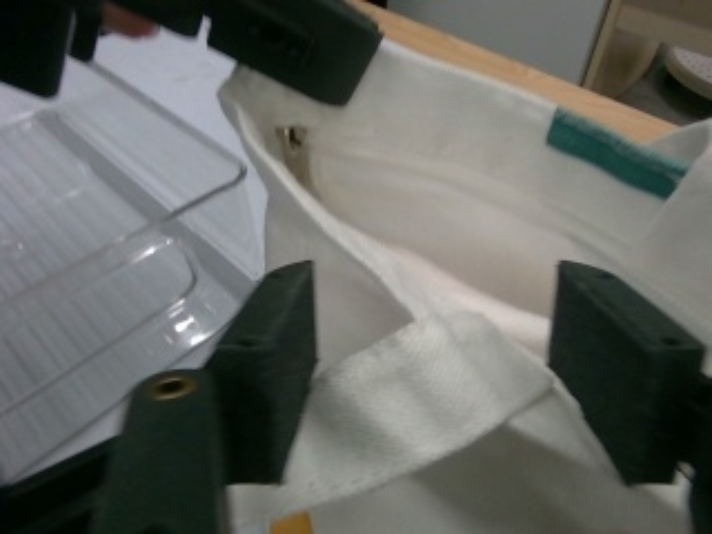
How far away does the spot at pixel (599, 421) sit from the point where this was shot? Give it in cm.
roughly 7.9 cm
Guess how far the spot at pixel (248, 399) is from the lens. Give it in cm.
roughly 7.0 cm
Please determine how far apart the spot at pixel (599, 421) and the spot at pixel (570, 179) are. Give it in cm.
roughly 6.3 cm
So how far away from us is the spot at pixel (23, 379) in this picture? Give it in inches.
roughly 8.6 in
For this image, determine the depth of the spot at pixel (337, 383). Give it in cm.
roughly 8.7 cm
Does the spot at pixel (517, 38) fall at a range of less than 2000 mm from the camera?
yes
